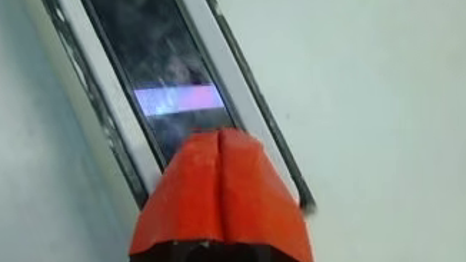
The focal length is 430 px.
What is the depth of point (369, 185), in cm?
16.2
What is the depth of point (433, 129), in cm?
18.6
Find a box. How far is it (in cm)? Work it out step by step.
Pixel: (152, 68)
Edge pixels: (73, 107), (230, 31)
Apparent size = sqrt((230 - 73)**2 + (107 - 31)**2) = 174 px
True size ~ 5.1 cm
Depth = focal length * true size / apparent size = 430 * 5.1 / 174 = 12.6 cm
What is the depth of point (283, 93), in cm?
15.8
